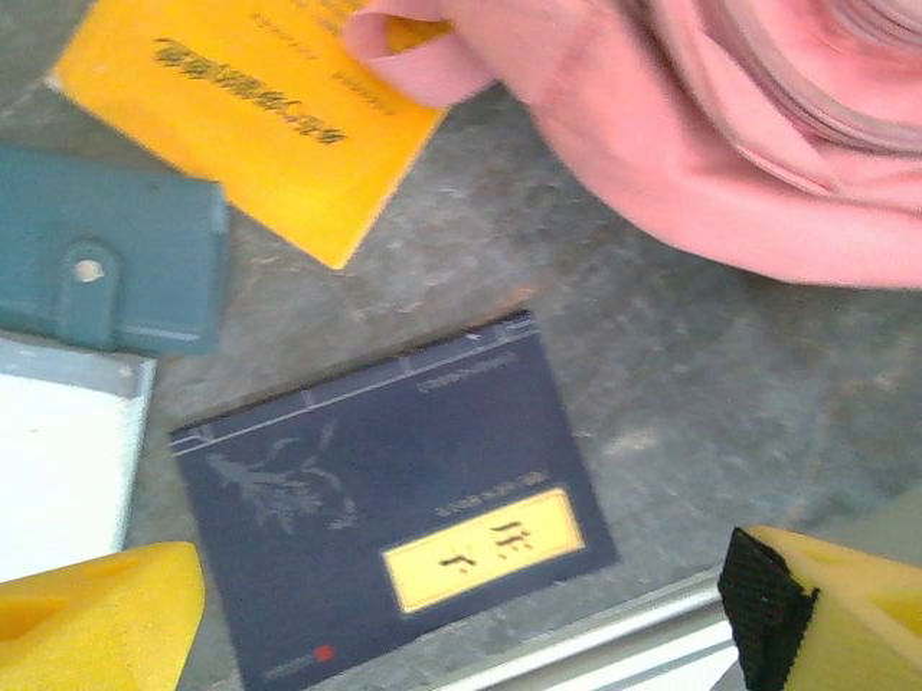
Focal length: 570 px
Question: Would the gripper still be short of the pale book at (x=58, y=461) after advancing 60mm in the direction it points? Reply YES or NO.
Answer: YES

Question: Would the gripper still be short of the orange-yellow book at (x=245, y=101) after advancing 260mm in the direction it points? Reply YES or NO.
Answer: NO

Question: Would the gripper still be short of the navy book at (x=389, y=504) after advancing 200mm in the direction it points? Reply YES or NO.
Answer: NO

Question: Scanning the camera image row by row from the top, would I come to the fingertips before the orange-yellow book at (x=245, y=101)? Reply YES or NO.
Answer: NO

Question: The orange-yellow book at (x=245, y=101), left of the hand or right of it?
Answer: left

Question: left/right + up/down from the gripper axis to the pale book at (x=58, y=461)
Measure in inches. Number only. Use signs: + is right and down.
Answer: (-7, 3)

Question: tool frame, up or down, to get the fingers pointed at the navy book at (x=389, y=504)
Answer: down

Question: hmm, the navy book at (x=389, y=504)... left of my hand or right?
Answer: left

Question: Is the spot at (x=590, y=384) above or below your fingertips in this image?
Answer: above

